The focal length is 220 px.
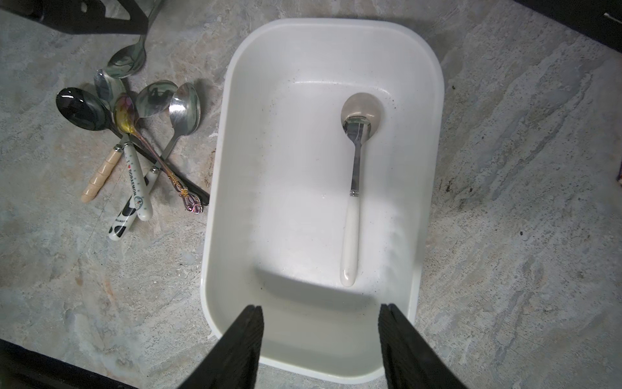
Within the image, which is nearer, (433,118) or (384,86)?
(433,118)

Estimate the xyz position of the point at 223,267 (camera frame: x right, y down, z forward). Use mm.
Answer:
(-82, 63, 197)

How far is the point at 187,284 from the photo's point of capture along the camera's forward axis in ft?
0.81

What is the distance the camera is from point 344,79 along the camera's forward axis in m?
0.22

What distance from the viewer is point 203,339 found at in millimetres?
245

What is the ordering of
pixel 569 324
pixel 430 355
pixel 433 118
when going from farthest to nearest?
1. pixel 569 324
2. pixel 433 118
3. pixel 430 355

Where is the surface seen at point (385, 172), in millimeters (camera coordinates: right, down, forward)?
(69, -18, 213)

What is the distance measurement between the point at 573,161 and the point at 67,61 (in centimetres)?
54.4

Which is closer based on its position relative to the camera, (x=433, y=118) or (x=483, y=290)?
(x=433, y=118)

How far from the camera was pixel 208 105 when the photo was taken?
0.24m

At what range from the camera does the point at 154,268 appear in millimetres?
251

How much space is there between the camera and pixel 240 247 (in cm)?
21.9

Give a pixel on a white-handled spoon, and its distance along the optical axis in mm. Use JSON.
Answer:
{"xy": [353, 188], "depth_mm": 214}

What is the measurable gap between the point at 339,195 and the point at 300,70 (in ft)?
0.40

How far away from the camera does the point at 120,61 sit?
9.91 inches

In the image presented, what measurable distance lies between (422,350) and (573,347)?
251mm

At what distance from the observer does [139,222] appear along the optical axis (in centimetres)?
25.4

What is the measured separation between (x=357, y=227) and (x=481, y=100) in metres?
0.16
